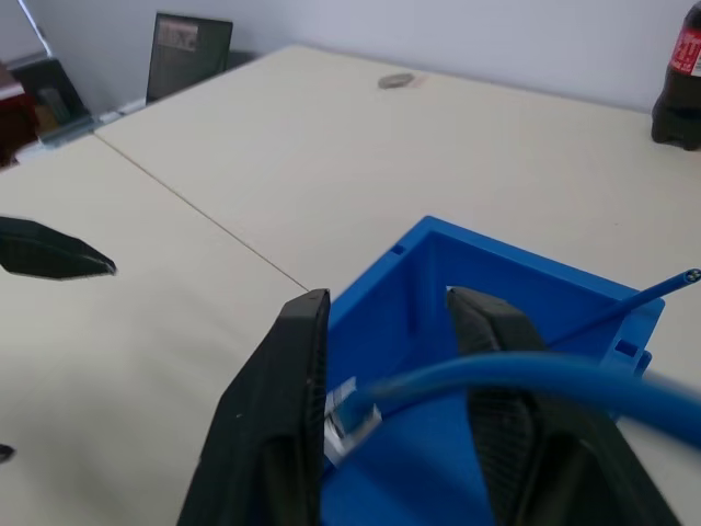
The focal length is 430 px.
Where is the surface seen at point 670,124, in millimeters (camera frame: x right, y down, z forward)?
(327, -142, 432)

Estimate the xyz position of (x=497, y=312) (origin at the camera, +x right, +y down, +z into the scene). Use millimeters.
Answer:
(29, 9, 82)

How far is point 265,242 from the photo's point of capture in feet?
1.419

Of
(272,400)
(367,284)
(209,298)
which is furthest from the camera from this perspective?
(209,298)

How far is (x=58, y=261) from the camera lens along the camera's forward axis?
0.637 feet

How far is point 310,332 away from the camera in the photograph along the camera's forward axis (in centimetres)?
7.5

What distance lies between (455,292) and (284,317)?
0.040 metres

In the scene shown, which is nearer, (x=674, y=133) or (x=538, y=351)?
(x=538, y=351)

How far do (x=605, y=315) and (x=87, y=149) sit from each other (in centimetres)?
76.2

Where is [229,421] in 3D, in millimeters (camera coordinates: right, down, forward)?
(-17, 23, 62)

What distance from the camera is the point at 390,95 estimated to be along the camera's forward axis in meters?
0.646

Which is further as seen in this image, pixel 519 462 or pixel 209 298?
pixel 209 298

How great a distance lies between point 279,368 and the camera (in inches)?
2.67

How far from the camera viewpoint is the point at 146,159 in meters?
0.628

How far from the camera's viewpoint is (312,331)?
0.075 m

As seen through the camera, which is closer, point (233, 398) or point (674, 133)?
point (233, 398)

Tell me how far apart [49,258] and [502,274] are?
0.213m

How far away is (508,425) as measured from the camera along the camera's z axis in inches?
2.71

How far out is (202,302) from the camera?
1.256 ft

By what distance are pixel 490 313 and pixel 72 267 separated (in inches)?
7.48

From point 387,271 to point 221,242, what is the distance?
271 millimetres

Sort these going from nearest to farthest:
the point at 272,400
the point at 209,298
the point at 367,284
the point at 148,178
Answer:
the point at 272,400
the point at 367,284
the point at 209,298
the point at 148,178

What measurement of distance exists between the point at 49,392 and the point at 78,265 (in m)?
0.204
